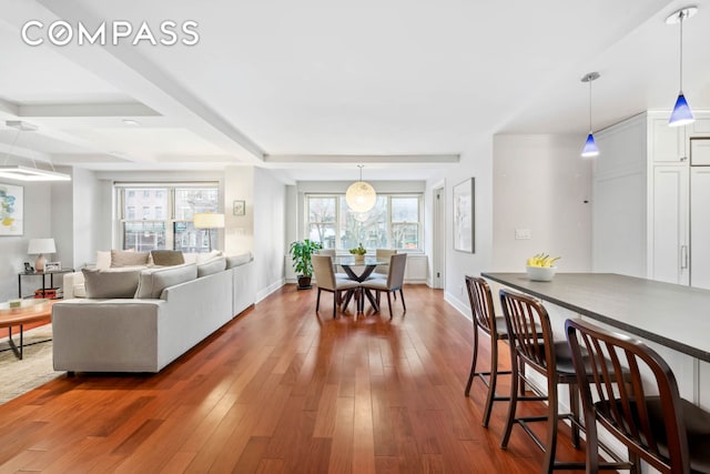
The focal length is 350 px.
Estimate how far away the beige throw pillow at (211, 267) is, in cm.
407.4
